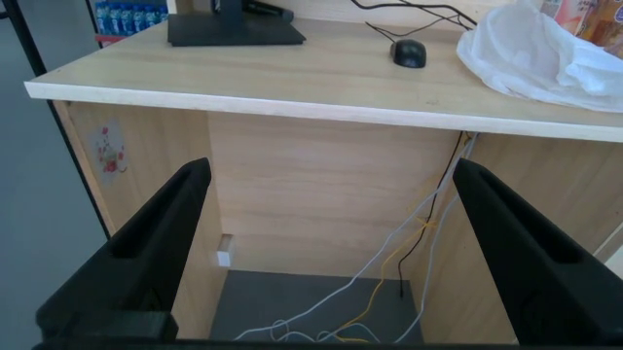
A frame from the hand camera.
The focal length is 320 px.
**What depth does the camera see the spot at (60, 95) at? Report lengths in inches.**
14.1 in or so.

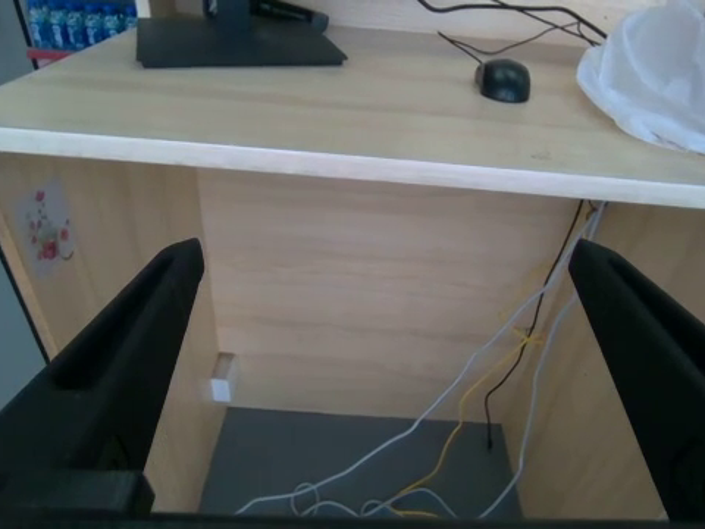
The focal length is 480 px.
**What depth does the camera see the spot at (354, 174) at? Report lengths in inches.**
14.2 in or so.

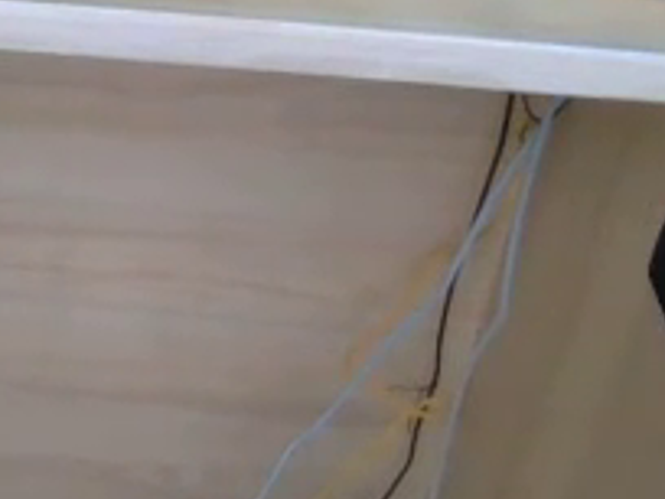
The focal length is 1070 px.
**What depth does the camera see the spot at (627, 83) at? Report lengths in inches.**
15.7 in or so.

